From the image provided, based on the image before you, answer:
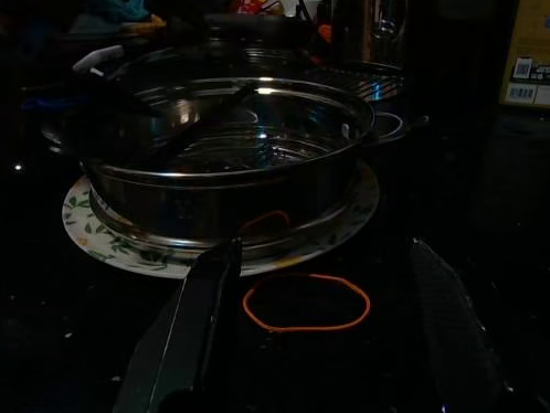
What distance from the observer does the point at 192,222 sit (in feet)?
0.669

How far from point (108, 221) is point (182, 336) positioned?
174 mm

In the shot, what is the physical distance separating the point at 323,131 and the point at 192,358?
239 millimetres

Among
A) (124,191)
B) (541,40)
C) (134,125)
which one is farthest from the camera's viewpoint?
(541,40)

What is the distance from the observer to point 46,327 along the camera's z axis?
0.195 m

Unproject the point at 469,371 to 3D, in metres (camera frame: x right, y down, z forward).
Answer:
(0.033, 0.028, 0.076)

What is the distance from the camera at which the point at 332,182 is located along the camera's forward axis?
219 mm

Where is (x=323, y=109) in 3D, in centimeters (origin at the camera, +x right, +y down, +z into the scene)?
(3.2, -6.4, 29.5)

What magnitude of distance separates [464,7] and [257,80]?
204 mm

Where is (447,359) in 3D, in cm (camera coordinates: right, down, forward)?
(3.3, 2.9, 8.5)

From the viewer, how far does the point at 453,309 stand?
0.279 ft

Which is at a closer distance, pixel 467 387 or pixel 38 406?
pixel 467 387

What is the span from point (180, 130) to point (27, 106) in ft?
0.813

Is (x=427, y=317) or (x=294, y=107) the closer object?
(x=427, y=317)

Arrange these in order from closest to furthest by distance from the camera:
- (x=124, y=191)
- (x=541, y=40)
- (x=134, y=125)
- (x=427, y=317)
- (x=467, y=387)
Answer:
1. (x=467, y=387)
2. (x=427, y=317)
3. (x=124, y=191)
4. (x=134, y=125)
5. (x=541, y=40)

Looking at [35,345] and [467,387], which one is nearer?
[467,387]

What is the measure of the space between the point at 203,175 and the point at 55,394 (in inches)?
3.78

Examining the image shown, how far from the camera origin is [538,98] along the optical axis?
424 millimetres

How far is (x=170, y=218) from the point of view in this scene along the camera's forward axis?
205 mm

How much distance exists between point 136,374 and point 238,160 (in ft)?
0.766

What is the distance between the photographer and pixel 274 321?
0.192 metres

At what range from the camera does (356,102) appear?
27.2cm

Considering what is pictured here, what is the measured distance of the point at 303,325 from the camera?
0.623ft
